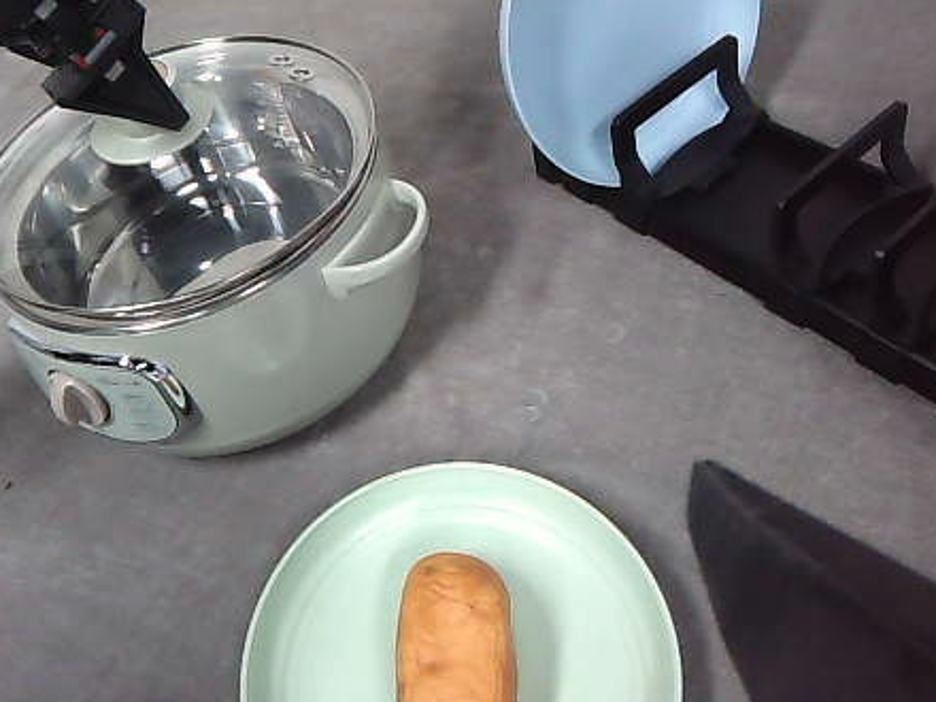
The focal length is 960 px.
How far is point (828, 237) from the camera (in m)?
0.551
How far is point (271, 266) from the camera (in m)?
0.480
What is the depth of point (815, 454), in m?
0.488
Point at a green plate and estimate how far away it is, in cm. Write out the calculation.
Location: (322, 656)
Edges: (252, 620), (671, 620)
Apparent size = 671 - 252 = 419 px
True size ~ 19.6 cm
Depth = focal length * true size / apparent size = 960 * 19.6 / 419 = 44.9 cm
